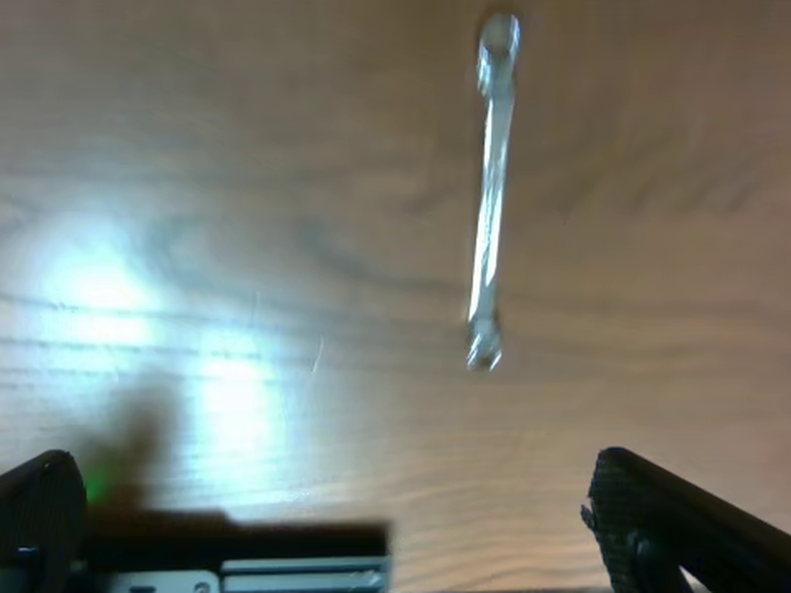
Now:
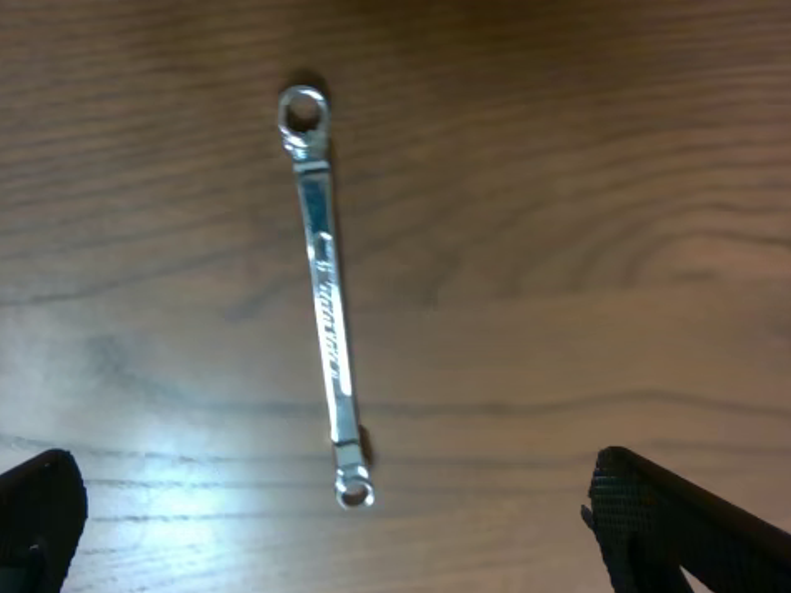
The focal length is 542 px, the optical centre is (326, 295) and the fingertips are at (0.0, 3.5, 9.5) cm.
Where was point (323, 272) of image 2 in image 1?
[493, 178]
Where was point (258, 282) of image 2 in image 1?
[435, 182]
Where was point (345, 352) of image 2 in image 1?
[496, 244]
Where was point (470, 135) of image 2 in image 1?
[632, 69]
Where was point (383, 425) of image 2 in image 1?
[513, 308]
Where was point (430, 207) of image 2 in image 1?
[586, 130]
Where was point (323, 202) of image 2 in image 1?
[506, 116]
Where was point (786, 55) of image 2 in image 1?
out of view
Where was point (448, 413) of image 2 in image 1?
[567, 303]
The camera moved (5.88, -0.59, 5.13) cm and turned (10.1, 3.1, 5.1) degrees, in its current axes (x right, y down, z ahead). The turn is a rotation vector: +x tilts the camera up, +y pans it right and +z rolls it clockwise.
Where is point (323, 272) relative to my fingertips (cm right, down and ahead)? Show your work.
Same point in image 1: (493, 178)
Lens distortion: small
Corrected for the turn = (493, 178) rotated by (-10.1, -3.1, -5.1) degrees = (451, 264)
Parallax in x = 451 − 323 = 128 px
Pixels from centre = 451 − 326 = 125 px
Depth = (focal length × move right − pixels from centre × move ahead) / parallax = (542 × 5.88 − 125 × 5.13) / 128 = (3186.96 − 641.25) / 128 = 2545.71 / 128 = 19.9 cm
Right of the camera = (x − centre x) × depth / focal length = (323 − 326) × 19.9 / 542 = -0.1 cm
Down from the camera = (y − centre y) × depth / focal length = (272 − 295) × 19.9 / 542 = -0.8 cm
From the fingertips = (right, down, depth) − fingertips = (-0.1, -0.8, 19.9) − (0.0, 3.5, 9.5) = (-0.1, -4.3, 10.4) cm
Between the fingers? no
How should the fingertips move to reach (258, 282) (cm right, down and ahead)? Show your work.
Same point in image 1: (435, 182)
Lens distortion: small
Corrected for the turn = (435, 182) rotated by (-10.1, -3.1, -5.1) degrees = (397, 272)
Parallax in x = 397 − 258 = 139 px
Pixels from centre = 397 − 326 = 71 px
Depth = (focal length × move right − pixels from centre × move ahead) / parallax = (542 × 5.88 − 71 × 5.13) / 139 = (3186.96 − 364.23) / 139 = 2822.73 / 139 = 20.3 cm
Right of the camera = (x − centre x) × depth / focal length = (258 − 326) × 20.3 / 542 = -2.5 cm
Down from the camera = (y − centre y) × depth / focal length = (282 − 295) × 20.3 / 542 = -0.5 cm
From the fingertips = (right, down, depth) − fingertips = (-2.5, -0.5, 20.3) − (0.0, 3.5, 9.5) = (-2.5, -4.0, 10.8) cm
Between the fingers? no
